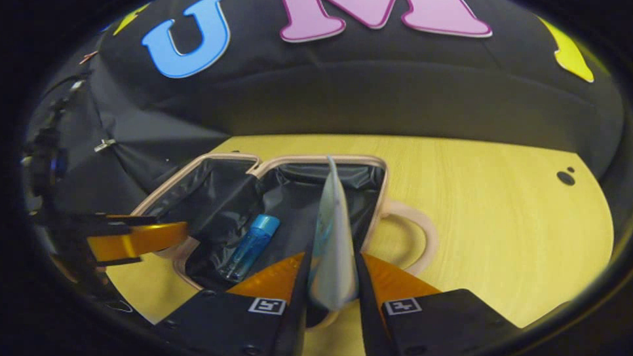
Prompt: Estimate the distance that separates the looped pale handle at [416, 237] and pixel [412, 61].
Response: 13.2 inches.

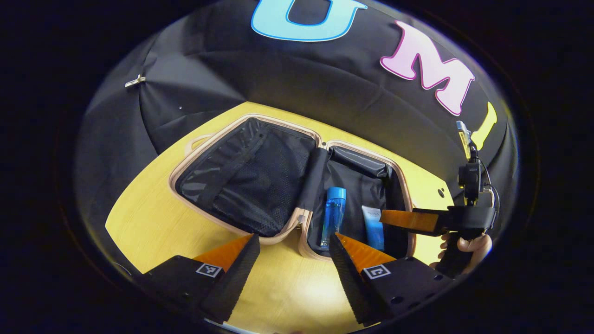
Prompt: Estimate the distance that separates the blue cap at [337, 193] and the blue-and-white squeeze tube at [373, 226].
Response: 4.6 inches.

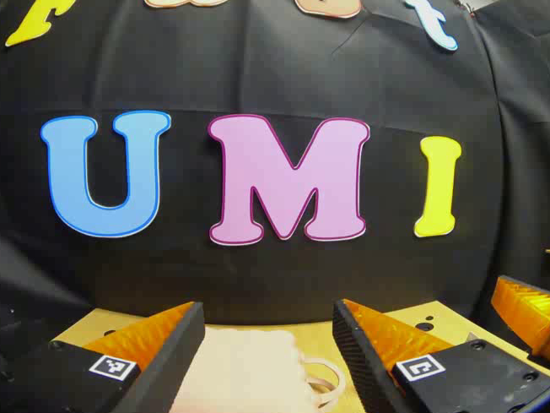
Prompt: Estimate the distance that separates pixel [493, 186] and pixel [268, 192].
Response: 27.5 inches.

